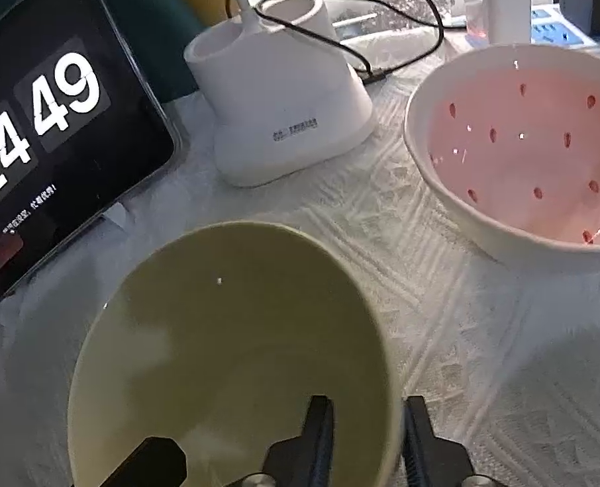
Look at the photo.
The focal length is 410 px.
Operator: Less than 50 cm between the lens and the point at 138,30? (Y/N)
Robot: Y
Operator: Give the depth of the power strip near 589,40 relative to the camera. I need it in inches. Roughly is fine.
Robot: Seen from the camera, the power strip near 589,40 lies at a depth of 7 in.
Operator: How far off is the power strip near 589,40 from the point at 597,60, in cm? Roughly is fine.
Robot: Measured in 3D, the distance from the point at 597,60 to the power strip near 589,40 is 8 cm.
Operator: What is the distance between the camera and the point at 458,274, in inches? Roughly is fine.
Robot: Along the camera's viewing axis, the point at 458,274 is 7 in out.
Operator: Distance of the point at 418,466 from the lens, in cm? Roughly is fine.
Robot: The depth of the point at 418,466 is 8 cm.
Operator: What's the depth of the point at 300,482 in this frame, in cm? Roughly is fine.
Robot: The z-distance from the camera to the point at 300,482 is 7 cm.
